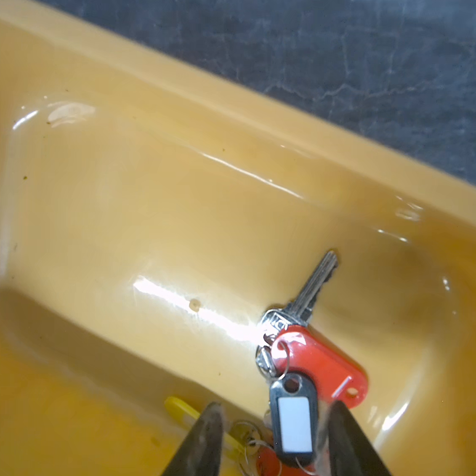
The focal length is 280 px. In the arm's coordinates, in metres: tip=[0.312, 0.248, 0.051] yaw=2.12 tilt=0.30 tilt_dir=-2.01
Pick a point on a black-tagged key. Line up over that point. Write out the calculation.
Black-tagged key: pixel (293, 393)
Spot straight below the gripper: (291, 349)
Offset right in the picture: about 0.001 m
Offset up in the picture: about -0.019 m
Picture right, in the arm's axes = (cos(yaw), sin(yaw)) = (cos(2.12), sin(2.12)) = (-0.522, 0.853)
Picture up, in the arm's axes = (-sin(yaw), cos(yaw)) = (-0.853, -0.522)
Move = offset right * picture right + offset up * picture up = 0.001 * (-0.522, 0.853) + (-0.019) * (-0.853, -0.522) = (0.016, 0.011) m
New position = tip + move = (0.312, 0.248) + (0.016, 0.011) = (0.328, 0.259) m
Distance to move = sqrt(0.016^2 + 0.011^2) = 0.019 m
Lined up already (within 0.02 m)? 0.019 < 0.02, so yes
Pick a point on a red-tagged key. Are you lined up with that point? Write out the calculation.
Red-tagged key: pixel (341, 381)
Spot straight below the gripper: (291, 349)
Offset right in the picture: about 0.022 m
Offset up in the picture: about -0.014 m
Picture right, in the arm's axes = (cos(yaw), sin(yaw)) = (cos(2.12), sin(2.12)) = (-0.522, 0.853)
Picture up, in the arm's axes = (-sin(yaw), cos(yaw)) = (-0.853, -0.522)
Move = offset right * picture right + offset up * picture up = 0.022 * (-0.522, 0.853) + (-0.014) * (-0.853, -0.522) = (0.000, 0.026) m
New position = tip + move = (0.312, 0.248) + (0.000, 0.026) = (0.312, 0.274) m
Distance to move = sqrt(0.000^2 + 0.026^2) = 0.026 m
Lined up (within 0.02 m)? 0.026 >= 0.02, so no
